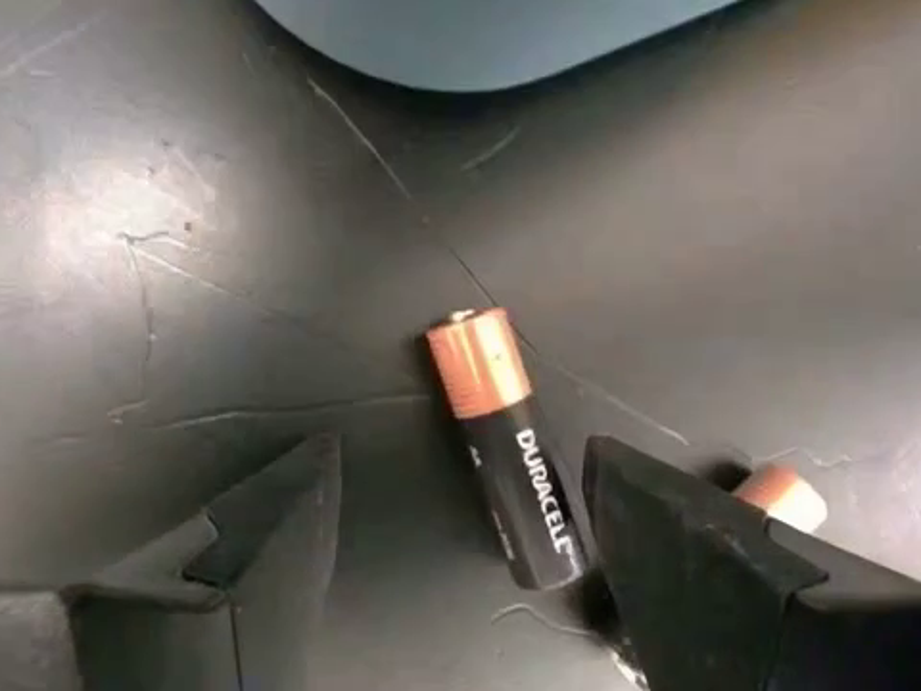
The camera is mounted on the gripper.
Measure the width of the dark battery from the image. (in cm)
Answer: 1.3 centimetres
Sanity check: how long is the dark battery really, in cm?
Answer: 5.1 centimetres
From this vantage point, how far off is the dark battery, in cm?
Answer: 10.7 centimetres
